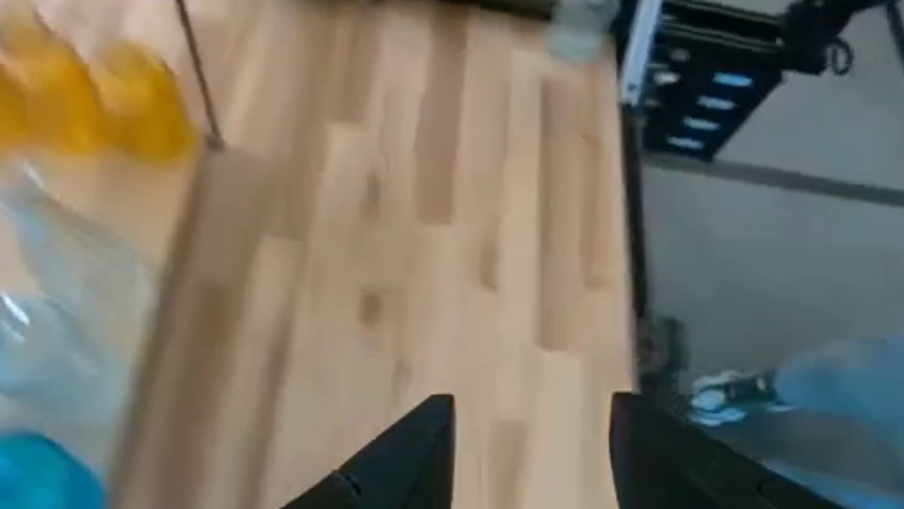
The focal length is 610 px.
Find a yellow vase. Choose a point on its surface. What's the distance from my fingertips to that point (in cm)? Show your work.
Where the fingertips would meet: pixel (541, 423), depth ≈ 11.0 cm
Yellow vase: pixel (153, 134), depth ≈ 48.8 cm
Ahead = object depth - fingertip depth = 48.8 - 11.0 = 37.8 cm
Right of the fingertips ≈ -27.8 cm
Down from the fingertips ≈ -16.7 cm
Straight-line distance = sqrt(ahead^2 + right^2 + down^2) = sqrt(37.8^2 + (-27.8)^2 + (-16.7)^2) = 49.8 cm
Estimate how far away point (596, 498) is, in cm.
52.4
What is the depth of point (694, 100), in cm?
82.8
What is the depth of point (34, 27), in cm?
42.4
